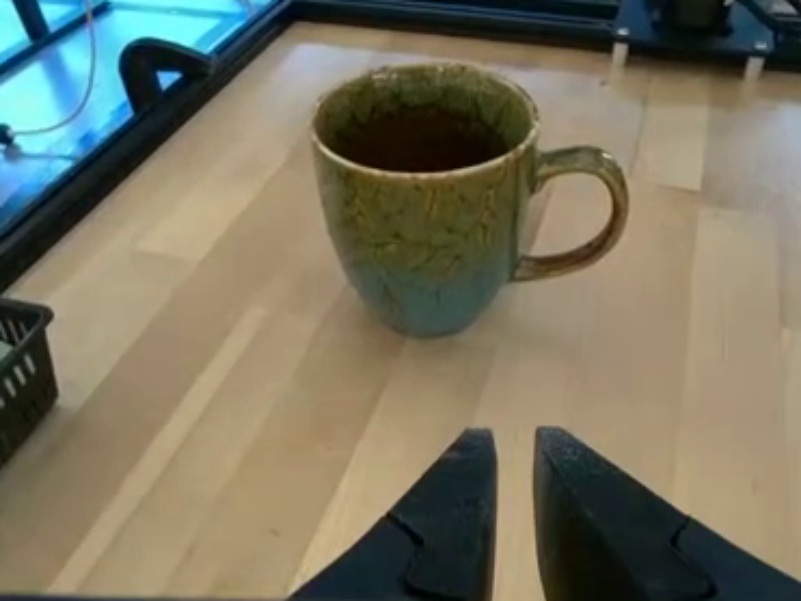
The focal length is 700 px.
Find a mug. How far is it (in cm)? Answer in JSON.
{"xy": [413, 122], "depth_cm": 35.4}
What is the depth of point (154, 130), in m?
0.510
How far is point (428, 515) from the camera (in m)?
0.074
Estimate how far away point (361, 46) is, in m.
0.622
